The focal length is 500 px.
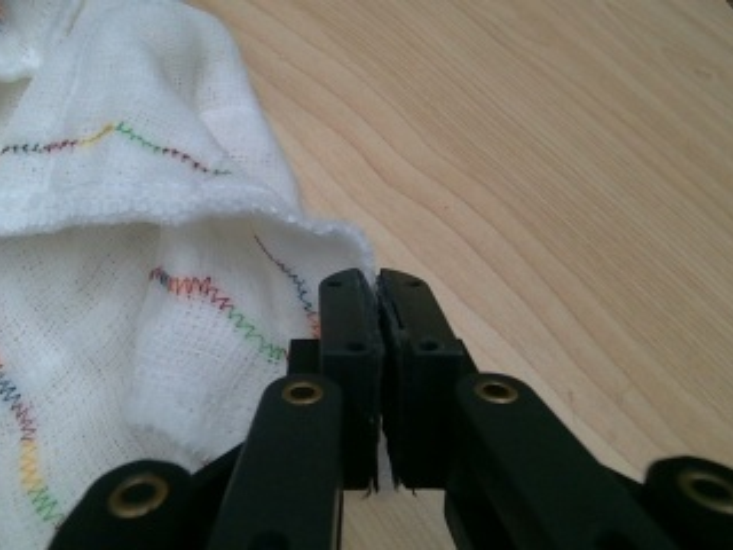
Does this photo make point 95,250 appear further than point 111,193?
Yes

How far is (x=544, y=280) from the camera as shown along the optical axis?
18.2 cm

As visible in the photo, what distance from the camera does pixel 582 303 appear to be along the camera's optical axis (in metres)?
0.182

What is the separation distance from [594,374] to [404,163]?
3.91 inches

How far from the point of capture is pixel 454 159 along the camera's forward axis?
7.84 inches

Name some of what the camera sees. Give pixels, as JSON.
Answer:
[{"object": "cloth", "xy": [72, 230]}]

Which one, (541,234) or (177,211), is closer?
(177,211)

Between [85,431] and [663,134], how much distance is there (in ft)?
0.841

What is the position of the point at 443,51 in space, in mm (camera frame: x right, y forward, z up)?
(34, 228, 101)

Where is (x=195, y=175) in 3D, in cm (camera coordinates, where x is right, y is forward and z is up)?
(-3.9, 11.1, 2.3)

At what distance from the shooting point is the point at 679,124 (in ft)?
0.794

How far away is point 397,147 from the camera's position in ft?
0.639

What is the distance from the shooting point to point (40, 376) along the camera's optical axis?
108 millimetres

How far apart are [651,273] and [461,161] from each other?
3.27 inches

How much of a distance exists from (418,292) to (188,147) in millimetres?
65

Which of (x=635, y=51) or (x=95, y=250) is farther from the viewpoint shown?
(x=635, y=51)

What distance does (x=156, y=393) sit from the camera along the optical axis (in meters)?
0.109

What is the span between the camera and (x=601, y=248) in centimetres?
19.5
